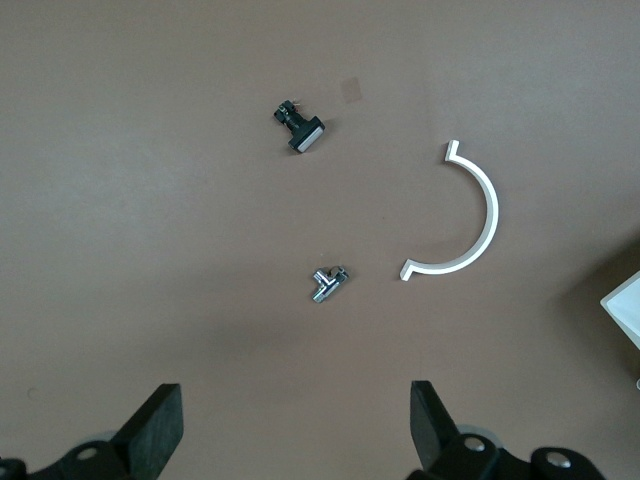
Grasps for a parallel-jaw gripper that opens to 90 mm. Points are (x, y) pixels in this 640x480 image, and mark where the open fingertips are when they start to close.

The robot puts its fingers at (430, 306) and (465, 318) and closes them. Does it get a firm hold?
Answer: No

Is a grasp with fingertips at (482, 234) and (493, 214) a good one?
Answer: No

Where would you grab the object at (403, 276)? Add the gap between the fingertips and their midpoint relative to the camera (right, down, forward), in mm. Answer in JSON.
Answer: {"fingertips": [[474, 228], [496, 236]], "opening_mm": 32, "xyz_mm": [219, -16, 520]}

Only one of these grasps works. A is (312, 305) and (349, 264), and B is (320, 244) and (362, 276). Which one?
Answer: A

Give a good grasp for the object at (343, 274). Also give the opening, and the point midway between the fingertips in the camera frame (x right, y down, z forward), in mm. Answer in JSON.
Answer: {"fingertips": [[311, 265], [339, 293]], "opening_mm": 56, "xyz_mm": [3, 50, 549]}

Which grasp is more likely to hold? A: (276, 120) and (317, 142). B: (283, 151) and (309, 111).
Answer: B

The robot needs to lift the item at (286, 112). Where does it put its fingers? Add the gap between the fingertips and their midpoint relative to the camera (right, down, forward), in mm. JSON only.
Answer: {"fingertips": [[281, 143], [308, 111]], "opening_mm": 56, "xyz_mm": [-37, -155, 516]}

